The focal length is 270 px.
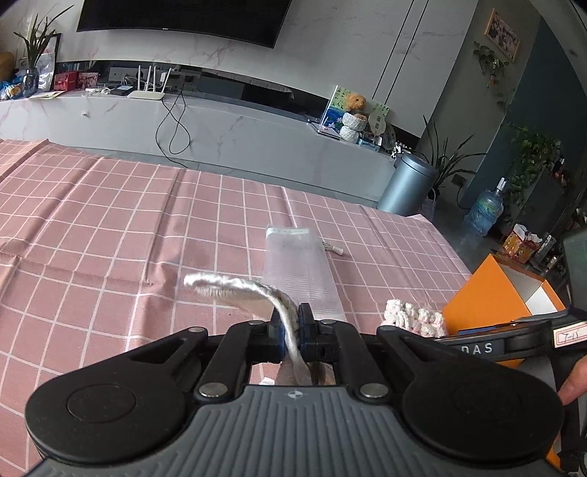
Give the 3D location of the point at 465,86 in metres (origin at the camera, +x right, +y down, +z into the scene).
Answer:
(1.253, -1.170, 1.476)

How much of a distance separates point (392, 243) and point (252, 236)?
0.25m

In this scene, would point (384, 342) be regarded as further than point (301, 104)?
No

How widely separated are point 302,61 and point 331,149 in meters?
0.56

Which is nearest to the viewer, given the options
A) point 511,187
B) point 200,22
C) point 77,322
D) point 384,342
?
point 384,342

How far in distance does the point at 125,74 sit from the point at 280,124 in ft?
3.27

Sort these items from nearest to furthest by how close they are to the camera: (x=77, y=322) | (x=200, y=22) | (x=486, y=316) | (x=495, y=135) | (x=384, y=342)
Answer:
(x=384, y=342) → (x=77, y=322) → (x=486, y=316) → (x=200, y=22) → (x=495, y=135)

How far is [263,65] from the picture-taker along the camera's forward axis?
128.7cm

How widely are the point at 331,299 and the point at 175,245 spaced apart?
7.20 inches

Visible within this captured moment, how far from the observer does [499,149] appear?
5.953 ft

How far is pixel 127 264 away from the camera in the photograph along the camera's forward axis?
0.806 feet

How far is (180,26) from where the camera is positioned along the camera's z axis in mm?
972

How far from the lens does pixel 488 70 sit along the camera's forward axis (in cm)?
138.0

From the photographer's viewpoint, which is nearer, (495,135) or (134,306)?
(134,306)

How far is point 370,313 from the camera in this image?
1.014ft

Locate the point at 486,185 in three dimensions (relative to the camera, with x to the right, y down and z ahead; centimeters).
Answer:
(178.1, -54.9, 205.5)

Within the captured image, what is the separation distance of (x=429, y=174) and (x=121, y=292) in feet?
5.03

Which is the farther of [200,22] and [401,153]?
[401,153]

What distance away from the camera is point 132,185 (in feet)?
1.15

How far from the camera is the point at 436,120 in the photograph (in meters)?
1.64

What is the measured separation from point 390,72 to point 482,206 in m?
1.43

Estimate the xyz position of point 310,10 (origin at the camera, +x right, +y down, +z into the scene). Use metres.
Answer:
(0.084, -1.293, 1.099)

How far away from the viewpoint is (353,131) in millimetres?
1488
